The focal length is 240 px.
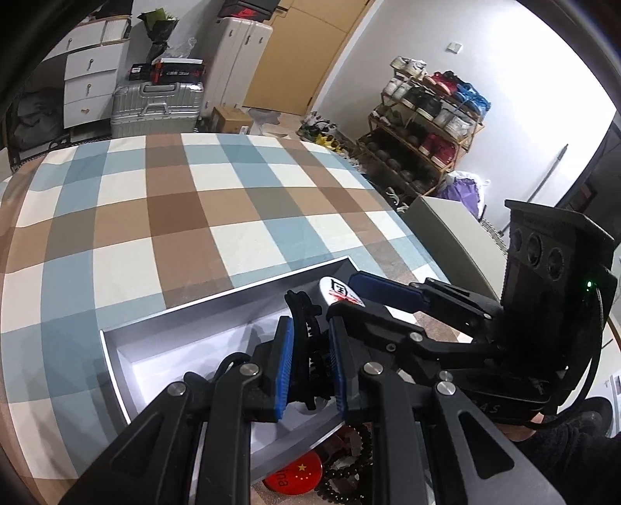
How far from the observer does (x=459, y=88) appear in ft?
2.872

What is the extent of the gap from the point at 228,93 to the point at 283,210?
1309 millimetres

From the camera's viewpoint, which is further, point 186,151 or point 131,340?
point 186,151

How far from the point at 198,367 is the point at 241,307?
5.7 centimetres

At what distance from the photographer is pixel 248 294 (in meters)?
0.144

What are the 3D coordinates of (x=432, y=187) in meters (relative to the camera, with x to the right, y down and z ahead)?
(0.745, -0.480, 1.278)

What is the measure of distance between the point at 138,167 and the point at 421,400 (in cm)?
35.8

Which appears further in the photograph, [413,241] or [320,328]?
[413,241]

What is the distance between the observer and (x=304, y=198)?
334 millimetres

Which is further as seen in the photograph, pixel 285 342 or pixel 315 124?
pixel 315 124

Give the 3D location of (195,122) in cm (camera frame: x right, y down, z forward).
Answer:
(-59.6, -73.6, 96.0)

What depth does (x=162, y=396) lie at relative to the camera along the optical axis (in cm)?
5.8

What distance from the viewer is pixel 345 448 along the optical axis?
0.446 ft

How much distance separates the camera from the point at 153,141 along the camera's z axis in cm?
27.6

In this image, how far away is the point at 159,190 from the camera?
0.229 meters

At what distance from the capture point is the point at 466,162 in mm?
1170

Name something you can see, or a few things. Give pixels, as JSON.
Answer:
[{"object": "red badge", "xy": [293, 474]}]

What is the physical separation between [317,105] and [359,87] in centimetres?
51.0
